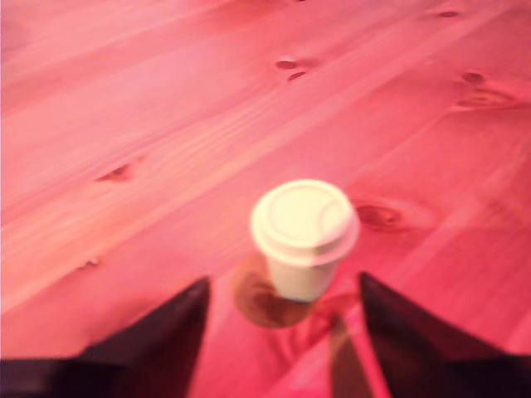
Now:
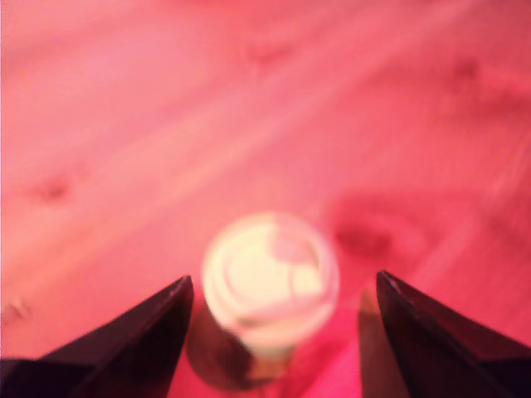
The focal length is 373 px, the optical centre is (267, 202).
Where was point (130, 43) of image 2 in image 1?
[176, 59]
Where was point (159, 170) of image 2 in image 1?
[204, 160]
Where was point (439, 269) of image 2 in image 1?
[443, 239]
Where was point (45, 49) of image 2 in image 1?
[103, 63]
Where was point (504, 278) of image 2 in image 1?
[500, 247]
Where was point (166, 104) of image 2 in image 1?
[208, 107]
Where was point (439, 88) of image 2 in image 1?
[446, 94]
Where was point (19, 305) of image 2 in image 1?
[95, 259]
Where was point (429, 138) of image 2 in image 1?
[437, 135]
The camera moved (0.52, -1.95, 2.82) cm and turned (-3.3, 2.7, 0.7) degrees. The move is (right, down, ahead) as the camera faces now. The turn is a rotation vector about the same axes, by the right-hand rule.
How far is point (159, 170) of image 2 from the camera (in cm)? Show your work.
In image 1: (204, 160)
Lens distortion: small
Without the rotation = (204, 160) rotated by (3.3, -2.7, -0.7) degrees = (185, 138)
Disparity in y = 138 − 170 = -32 px
Pixels from centre = 138 − 202 = -64 px
Depth = (focal length × move down − pixels from centre × move ahead) ÷ disparity = (373 × (-1.95) − (-64) × 2.82) ÷ (-32) = (-727.35 − (-180.48)) ÷ (-32) = -546.87 ÷ (-32) = 17.1 cm
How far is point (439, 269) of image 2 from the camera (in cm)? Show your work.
In image 1: (443, 239)
Lens distortion: small
Without the rotation = (443, 239) rotated by (3.3, -2.7, -0.7) degrees = (422, 215)
Disparity in y = 215 − 269 = -54 px
Pixels from centre = 215 − 202 = 13 px
Depth = (focal length × move down − pixels from centre × move ahead) ÷ disparity = (373 × (-1.95) − 13 × 2.82) ÷ (-54) = (-727.35 − 36.66) ÷ (-54) = -764.01 ÷ (-54) = 14.1 cm
